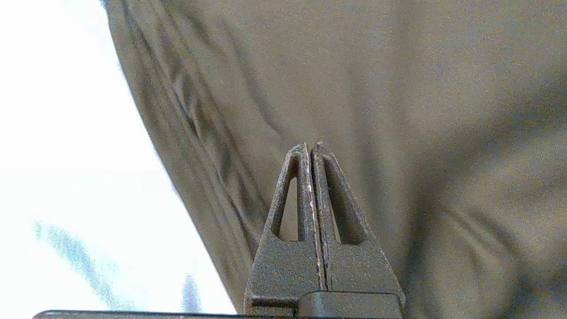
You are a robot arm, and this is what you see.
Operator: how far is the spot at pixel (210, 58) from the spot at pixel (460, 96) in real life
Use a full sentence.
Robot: distance from the spot at pixel (460, 96) to the spot at pixel (210, 58) is roughly 13.3cm
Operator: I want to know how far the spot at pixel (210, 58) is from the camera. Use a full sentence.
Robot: The distance between the lens and the spot at pixel (210, 58) is 16.5cm.
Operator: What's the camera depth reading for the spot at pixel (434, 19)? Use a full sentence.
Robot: Along the camera's viewing axis, the spot at pixel (434, 19) is 14.8cm out.
